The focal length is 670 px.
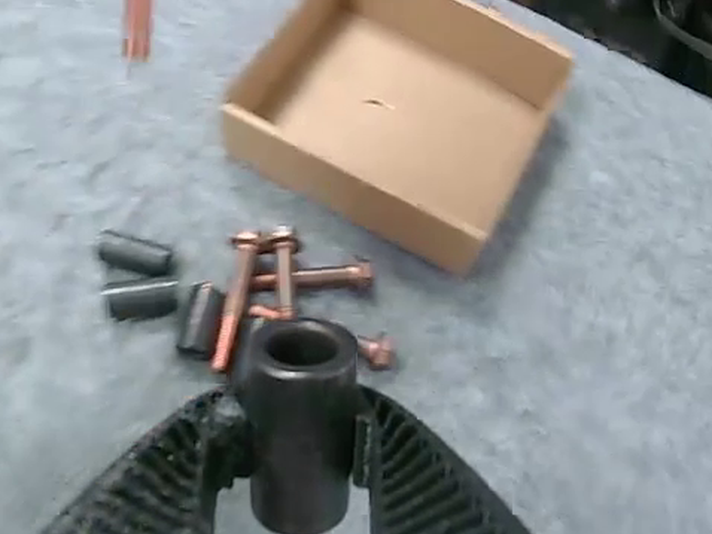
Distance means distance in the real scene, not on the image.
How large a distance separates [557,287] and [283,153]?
160 millimetres

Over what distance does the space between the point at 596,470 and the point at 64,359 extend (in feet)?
0.838

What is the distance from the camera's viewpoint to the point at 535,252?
0.369 metres

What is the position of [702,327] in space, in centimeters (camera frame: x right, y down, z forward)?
(18.3, 3.3, 36.4)

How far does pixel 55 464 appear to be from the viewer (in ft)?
0.947

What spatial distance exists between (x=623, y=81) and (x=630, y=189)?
7.7cm

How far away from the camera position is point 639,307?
1.196 feet

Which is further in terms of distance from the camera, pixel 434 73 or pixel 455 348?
pixel 434 73

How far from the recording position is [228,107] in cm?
34.0

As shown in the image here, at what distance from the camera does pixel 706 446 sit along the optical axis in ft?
1.110

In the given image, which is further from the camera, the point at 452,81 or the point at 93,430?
the point at 452,81

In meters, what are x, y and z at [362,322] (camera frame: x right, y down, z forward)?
(0.003, 0.028, 0.338)

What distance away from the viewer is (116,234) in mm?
332

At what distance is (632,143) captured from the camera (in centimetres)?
40.7

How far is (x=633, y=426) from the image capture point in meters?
0.337

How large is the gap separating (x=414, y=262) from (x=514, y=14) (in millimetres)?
184

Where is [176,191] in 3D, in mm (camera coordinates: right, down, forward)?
(-94, -40, 352)

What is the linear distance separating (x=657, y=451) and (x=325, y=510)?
0.260 meters

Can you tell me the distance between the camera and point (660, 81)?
42.8 centimetres

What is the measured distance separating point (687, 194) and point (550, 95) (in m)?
0.098
